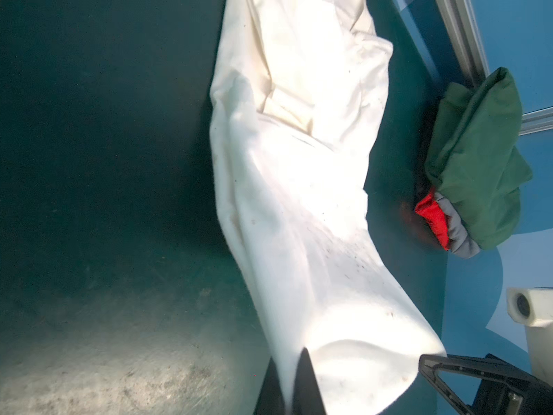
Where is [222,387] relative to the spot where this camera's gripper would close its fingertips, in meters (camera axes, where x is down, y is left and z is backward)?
(0.086, 0.048, -0.098)

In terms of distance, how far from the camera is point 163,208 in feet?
0.544

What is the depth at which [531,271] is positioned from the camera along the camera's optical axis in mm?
498

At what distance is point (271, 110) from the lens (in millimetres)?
216

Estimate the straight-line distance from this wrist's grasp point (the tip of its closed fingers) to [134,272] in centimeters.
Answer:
11.5

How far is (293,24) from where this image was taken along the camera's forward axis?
0.701ft

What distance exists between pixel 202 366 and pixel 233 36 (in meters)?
0.251

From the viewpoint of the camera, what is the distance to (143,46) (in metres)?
0.162

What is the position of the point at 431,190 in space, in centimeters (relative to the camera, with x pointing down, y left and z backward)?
(-2.9, -28.9, -42.2)

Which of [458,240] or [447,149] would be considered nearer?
[447,149]

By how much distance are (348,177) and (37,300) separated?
26.7 centimetres

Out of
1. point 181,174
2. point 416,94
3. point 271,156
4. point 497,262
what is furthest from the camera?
point 497,262

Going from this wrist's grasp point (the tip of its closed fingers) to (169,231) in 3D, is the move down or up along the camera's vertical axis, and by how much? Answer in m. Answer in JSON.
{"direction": "up", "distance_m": 0.038}

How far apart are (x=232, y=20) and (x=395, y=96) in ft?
1.005

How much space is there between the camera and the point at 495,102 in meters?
0.374

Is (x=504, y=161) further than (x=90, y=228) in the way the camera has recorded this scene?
Yes

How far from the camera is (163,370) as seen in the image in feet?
0.535

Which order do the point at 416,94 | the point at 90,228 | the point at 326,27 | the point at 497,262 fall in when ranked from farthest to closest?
the point at 497,262
the point at 416,94
the point at 326,27
the point at 90,228

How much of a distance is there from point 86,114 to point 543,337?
377mm

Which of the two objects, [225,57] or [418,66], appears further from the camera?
[418,66]

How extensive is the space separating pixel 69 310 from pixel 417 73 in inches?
22.89

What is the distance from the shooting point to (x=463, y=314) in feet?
1.785

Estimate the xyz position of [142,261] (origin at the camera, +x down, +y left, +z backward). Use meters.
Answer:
(0.034, 0.090, -0.157)

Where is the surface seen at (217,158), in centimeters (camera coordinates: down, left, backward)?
(-3.2, 4.2, -17.0)

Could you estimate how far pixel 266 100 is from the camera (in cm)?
21.4

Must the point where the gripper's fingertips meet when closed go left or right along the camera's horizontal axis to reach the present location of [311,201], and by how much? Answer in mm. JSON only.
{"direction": "right", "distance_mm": 33}

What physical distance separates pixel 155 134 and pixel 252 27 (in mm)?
124
